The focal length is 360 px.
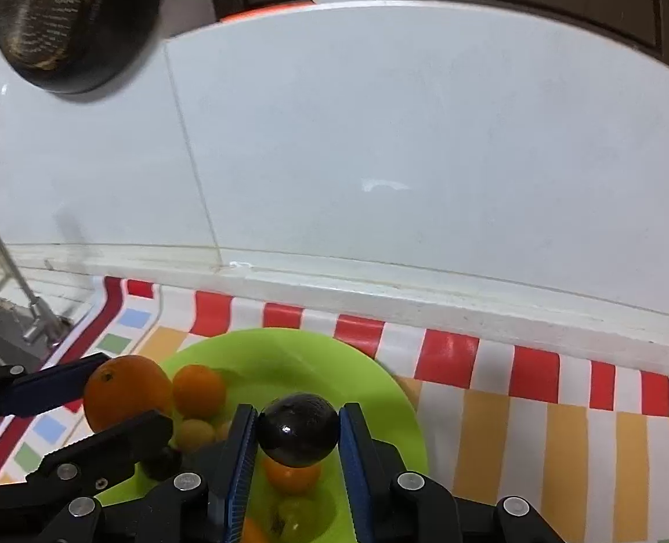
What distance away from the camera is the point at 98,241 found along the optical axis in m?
0.34

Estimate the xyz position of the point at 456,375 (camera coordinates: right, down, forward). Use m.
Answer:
(0.093, 0.075, 0.248)

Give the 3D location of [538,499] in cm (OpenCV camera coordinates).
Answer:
(13.5, 13.6, 16.5)

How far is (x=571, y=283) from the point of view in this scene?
8.91 inches

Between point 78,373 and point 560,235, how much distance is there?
291 mm

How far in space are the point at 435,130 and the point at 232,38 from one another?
0.14m

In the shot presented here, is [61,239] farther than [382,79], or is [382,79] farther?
[61,239]

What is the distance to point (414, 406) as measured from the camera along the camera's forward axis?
232 millimetres

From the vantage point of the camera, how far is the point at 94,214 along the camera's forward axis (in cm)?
32.0

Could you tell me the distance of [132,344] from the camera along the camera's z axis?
29.6cm

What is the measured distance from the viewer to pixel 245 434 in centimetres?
9.4

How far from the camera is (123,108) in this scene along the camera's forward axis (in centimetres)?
23.5

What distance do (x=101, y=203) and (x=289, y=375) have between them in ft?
0.86

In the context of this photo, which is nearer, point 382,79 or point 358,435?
point 358,435

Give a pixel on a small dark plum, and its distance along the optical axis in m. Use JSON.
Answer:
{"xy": [299, 430], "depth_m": 0.102}

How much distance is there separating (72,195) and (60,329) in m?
0.16

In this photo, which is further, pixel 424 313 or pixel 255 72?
pixel 424 313

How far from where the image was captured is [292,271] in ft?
0.96

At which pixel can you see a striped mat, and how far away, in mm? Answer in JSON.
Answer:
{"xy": [583, 477], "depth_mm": 169}
